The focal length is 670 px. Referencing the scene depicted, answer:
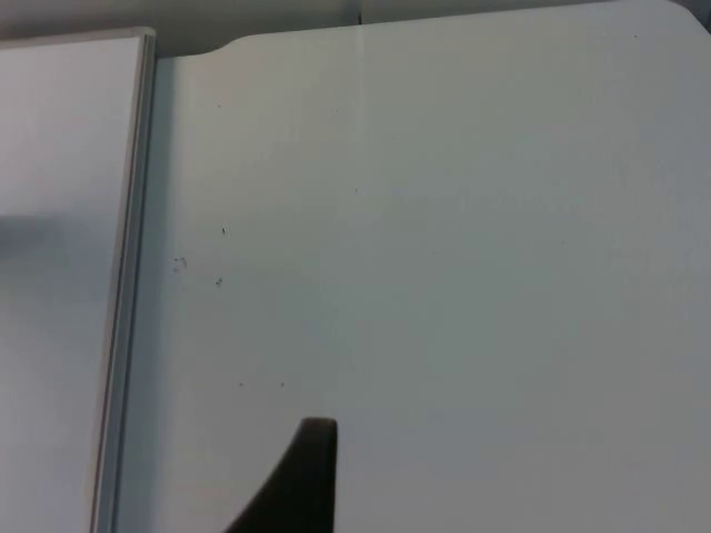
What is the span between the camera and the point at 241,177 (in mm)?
569

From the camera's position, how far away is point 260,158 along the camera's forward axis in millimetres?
584

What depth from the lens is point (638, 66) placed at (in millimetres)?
646

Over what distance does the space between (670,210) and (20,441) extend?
0.483 metres

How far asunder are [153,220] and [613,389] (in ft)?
1.182

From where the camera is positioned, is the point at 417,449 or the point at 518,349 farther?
the point at 518,349

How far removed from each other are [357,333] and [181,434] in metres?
0.131

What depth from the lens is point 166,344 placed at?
1.522 feet

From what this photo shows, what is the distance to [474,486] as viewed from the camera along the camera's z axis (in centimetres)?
39.1

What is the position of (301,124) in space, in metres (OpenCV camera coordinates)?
(-0.048, -0.145, 0.610)

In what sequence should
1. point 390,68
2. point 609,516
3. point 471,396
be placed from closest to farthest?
point 609,516, point 471,396, point 390,68

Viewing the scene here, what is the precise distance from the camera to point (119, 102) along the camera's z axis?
2.073ft

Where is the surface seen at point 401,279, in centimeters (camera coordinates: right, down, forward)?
(3.4, -0.5, 49.2)

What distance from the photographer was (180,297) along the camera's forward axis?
1.607 ft

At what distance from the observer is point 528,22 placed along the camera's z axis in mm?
703

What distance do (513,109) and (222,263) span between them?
0.300m

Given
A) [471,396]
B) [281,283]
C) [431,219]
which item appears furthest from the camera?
[431,219]

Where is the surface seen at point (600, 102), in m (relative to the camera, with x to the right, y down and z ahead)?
(0.220, -0.165, 0.613)

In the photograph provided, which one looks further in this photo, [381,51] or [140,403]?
[381,51]

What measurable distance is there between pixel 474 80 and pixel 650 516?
42.1 cm

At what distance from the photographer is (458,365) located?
17.45 inches

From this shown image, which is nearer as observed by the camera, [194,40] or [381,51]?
[381,51]

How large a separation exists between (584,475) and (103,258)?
364 mm
